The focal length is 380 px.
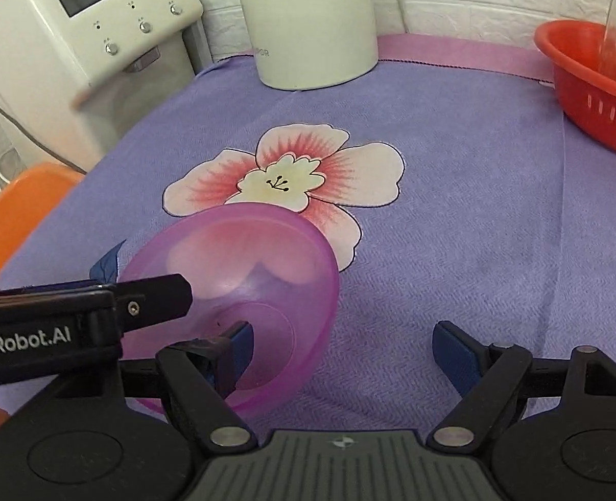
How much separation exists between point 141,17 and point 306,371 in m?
0.452

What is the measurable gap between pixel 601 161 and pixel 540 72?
143 millimetres

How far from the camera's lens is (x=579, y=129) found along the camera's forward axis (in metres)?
0.229

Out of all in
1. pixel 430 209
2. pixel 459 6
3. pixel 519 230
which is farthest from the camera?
pixel 459 6

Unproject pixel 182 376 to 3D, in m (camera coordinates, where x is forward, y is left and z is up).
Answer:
(0.078, 0.028, -0.028)

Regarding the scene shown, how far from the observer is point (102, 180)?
0.309m

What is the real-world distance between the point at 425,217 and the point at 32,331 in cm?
19.0

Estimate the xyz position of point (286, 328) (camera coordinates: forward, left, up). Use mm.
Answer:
(176, 10, -36)

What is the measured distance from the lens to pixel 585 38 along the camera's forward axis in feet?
0.764

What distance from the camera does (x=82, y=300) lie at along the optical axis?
0.255 ft

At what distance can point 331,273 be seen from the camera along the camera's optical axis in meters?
0.138

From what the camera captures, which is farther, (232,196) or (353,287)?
(232,196)

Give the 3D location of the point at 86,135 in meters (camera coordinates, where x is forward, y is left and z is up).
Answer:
(0.416, 0.290, 0.143)

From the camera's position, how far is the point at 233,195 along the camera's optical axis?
0.821 feet

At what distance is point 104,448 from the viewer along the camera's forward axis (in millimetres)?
51

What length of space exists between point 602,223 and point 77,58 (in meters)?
0.487

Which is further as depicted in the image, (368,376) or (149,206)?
(149,206)

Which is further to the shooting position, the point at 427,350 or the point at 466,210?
the point at 466,210

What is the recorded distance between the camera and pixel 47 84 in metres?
0.357

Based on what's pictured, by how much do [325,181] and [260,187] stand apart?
44 millimetres

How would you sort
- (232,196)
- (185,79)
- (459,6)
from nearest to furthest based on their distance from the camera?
(232,196)
(459,6)
(185,79)

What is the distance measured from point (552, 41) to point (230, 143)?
27.8cm

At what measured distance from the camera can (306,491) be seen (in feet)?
0.152
